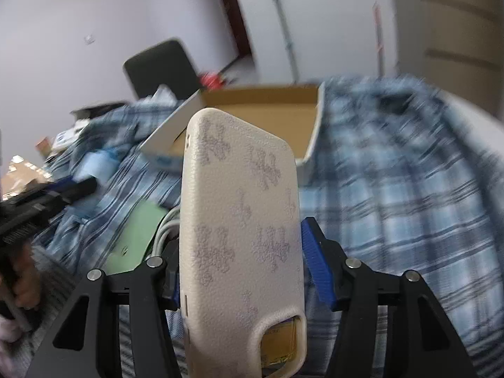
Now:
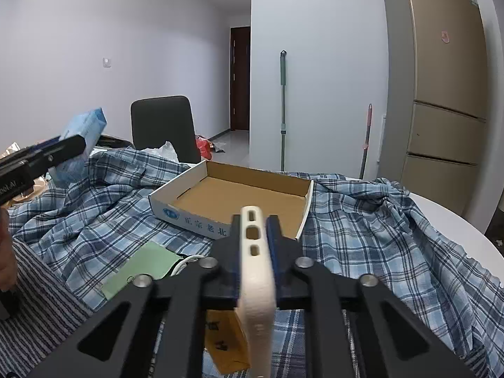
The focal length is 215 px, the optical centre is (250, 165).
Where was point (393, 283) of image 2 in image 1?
[436, 210]
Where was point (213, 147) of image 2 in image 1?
[224, 79]
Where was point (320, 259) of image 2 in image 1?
[342, 182]
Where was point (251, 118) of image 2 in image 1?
[252, 41]
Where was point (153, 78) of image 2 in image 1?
[142, 33]
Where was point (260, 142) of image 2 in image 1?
[268, 61]
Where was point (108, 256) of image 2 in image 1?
[113, 227]
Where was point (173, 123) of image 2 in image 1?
[171, 67]
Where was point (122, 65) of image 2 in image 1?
[106, 34]
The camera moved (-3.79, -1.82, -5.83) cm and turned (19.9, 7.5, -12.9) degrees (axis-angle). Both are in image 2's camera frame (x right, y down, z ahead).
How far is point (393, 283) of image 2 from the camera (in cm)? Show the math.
Same point in image 1: (436, 210)
Lens distortion: too large to triangulate
Estimated depth: about 19.6 cm
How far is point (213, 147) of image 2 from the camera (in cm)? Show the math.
Same point in image 1: (224, 79)
Lens distortion: too large to triangulate
Estimated depth: about 311.6 cm
